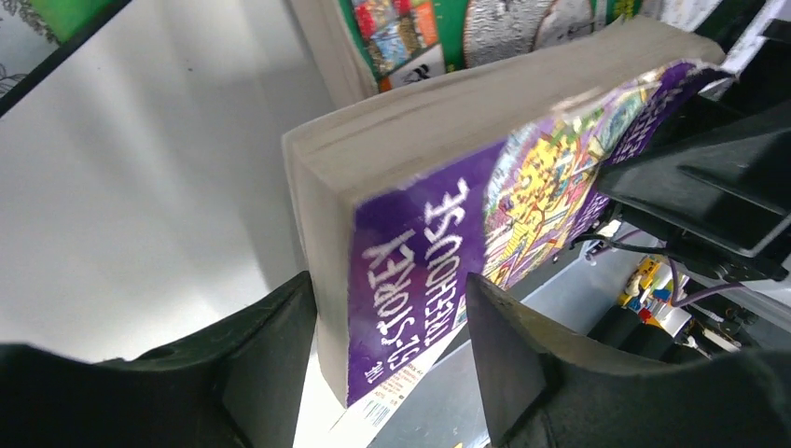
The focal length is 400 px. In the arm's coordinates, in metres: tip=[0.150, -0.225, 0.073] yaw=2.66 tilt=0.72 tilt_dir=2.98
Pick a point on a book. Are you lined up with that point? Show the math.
Book: at (443, 172)
Spot straight below the gripper: (391, 278)
Gap right in the picture ≈ 0.001 m
Gap up in the picture ≈ 0.055 m
Picture right, in the arm's axes = (cos(yaw), sin(yaw)) = (cos(2.66), sin(2.66)) = (-0.886, 0.463)
Picture up, in the arm's axes = (-sin(yaw), cos(yaw)) = (-0.463, -0.886)
Move = gap right * picture right + gap up * picture up = 0.001 * (-0.886, 0.463) + 0.055 * (-0.463, -0.886) = (-0.026, -0.048) m
New position = tip + move = (0.150, -0.225) + (-0.026, -0.048) = (0.124, -0.273) m
Distance to move = sqrt((-0.026)^2 + (-0.048)^2) = 0.055 m
Lined up (within 0.02 m)? 0.055 >= 0.02, so no
